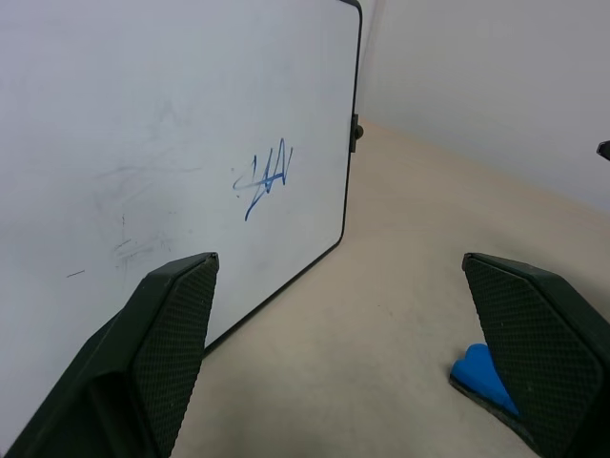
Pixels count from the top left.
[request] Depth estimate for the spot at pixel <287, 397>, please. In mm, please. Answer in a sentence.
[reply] The spot at pixel <287, 397> has a depth from the camera of 196 millimetres.
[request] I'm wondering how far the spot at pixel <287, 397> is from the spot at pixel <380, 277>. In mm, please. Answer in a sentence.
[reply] A string stretched from the spot at pixel <380, 277> to the spot at pixel <287, 397> would measure 128 millimetres.
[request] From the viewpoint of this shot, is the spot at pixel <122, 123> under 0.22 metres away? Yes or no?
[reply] yes
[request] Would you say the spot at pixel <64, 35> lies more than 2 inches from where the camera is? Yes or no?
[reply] yes
